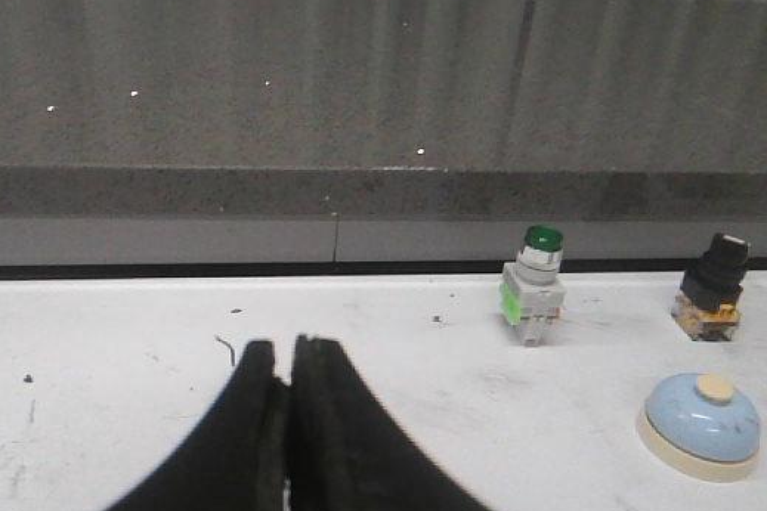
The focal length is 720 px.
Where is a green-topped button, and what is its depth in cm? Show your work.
Location: (540, 237)
Endpoints: (527, 234), (561, 242)
Size in the image = √((561 - 527)² + (242 - 234)²) = 35 px
True size ≈ 2.2 cm
Depth = focal length × true size / size in the image = 720 × 2.2 / 35 = 45.3 cm
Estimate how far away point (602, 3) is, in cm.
108.2
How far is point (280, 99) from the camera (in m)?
0.65
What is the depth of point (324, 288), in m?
0.56
